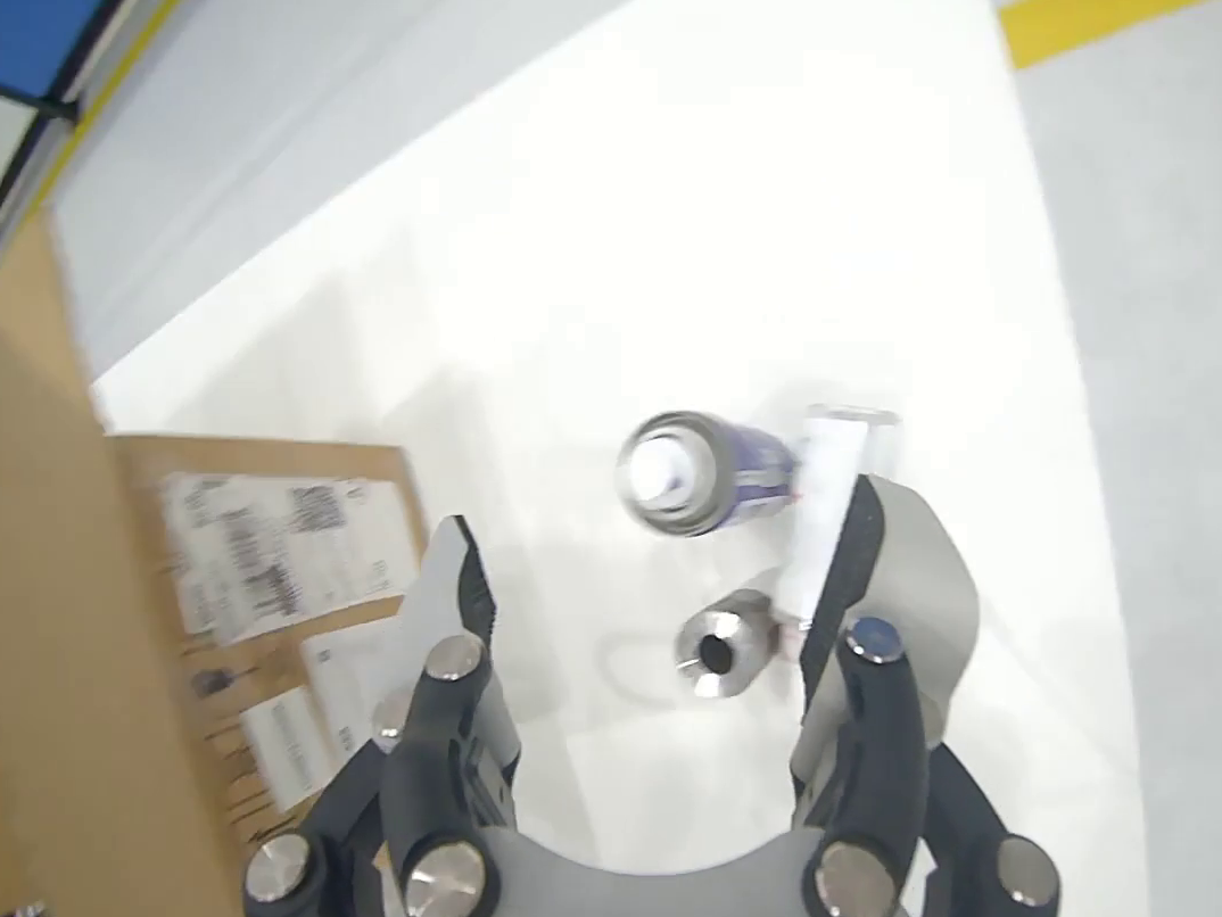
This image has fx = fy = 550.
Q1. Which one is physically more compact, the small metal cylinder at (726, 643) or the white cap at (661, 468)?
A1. white cap

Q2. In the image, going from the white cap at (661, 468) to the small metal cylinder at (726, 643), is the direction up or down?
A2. down

